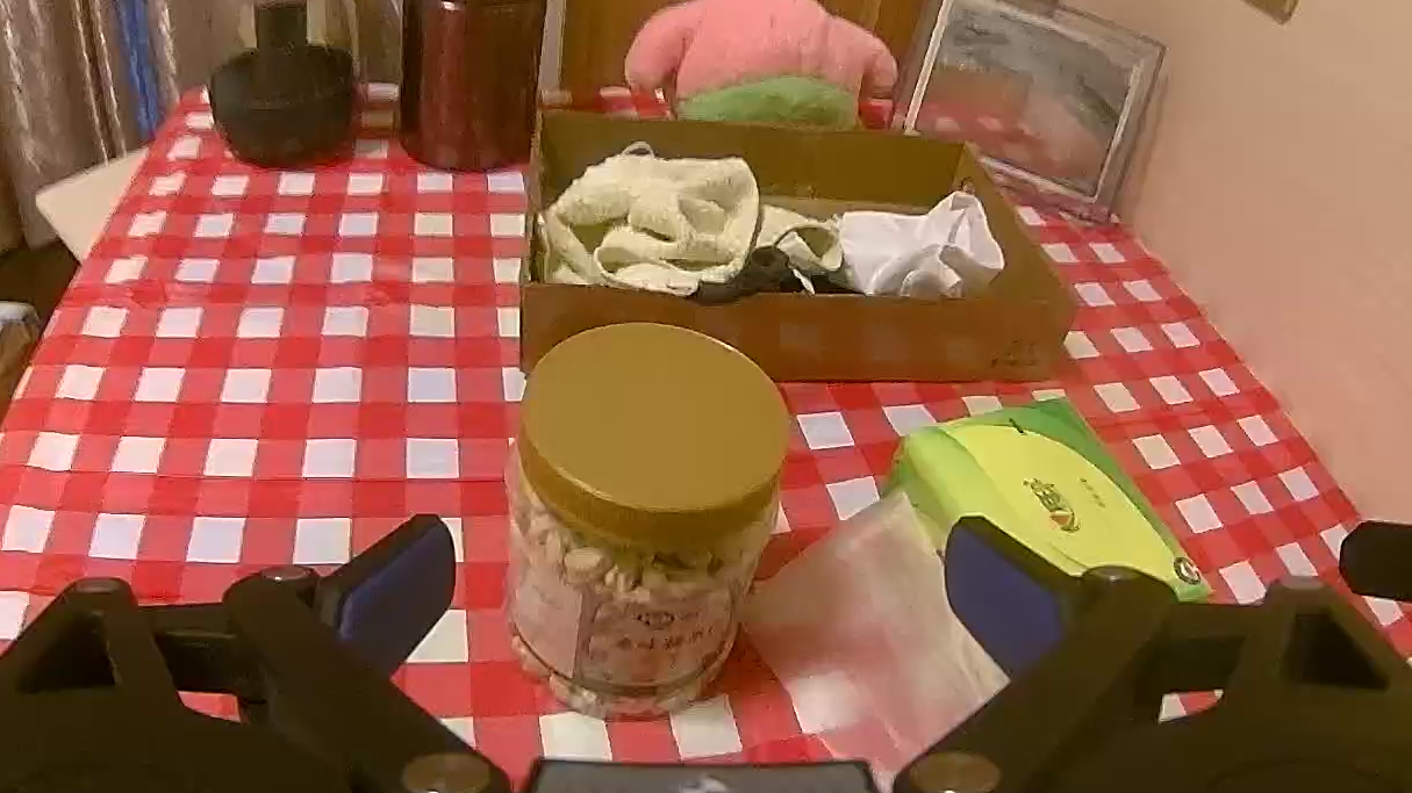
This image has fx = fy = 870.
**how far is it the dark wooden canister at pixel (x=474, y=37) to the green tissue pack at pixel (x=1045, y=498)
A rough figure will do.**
It comes to 49 centimeters.

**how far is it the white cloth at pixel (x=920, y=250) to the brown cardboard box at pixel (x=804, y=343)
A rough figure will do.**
It comes to 9 centimeters.

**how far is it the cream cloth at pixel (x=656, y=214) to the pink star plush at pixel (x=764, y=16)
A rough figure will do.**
It comes to 25 centimeters.

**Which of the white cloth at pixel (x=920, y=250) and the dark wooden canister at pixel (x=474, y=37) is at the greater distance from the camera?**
Looks like the dark wooden canister.

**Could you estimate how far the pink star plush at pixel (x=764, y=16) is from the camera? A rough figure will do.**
65 centimeters from the camera.

